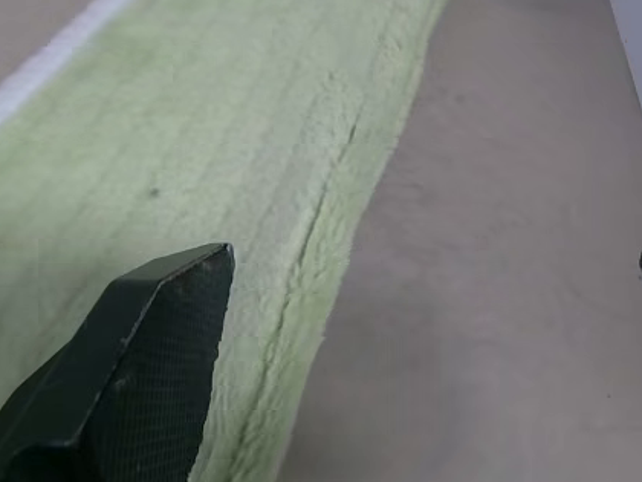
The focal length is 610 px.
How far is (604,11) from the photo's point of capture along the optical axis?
0.995ft

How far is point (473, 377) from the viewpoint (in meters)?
0.17

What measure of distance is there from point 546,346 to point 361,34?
14.7 centimetres

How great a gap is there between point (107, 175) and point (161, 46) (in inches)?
2.49

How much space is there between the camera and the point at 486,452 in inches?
6.16

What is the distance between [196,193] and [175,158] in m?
0.02

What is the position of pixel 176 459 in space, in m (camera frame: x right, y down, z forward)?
(-0.018, 0.027, 0.078)

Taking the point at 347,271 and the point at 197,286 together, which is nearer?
the point at 197,286

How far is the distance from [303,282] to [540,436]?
0.08 metres

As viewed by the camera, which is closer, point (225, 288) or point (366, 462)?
point (225, 288)

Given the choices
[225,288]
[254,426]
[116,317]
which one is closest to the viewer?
[116,317]

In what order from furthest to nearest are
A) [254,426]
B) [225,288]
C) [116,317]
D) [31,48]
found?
1. [31,48]
2. [254,426]
3. [225,288]
4. [116,317]

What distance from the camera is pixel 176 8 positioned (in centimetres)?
23.6

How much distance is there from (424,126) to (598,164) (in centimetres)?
7.5

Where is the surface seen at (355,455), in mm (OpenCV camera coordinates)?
(9, 52, 149)

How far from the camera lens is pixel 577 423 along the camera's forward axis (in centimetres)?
16.6

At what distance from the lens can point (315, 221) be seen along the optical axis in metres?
0.19

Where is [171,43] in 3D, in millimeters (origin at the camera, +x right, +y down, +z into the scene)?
(-54, -72, 223)

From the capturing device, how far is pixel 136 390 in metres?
0.07

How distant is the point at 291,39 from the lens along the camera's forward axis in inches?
9.36

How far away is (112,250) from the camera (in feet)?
0.55

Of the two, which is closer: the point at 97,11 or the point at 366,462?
the point at 366,462

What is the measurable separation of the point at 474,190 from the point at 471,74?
65mm
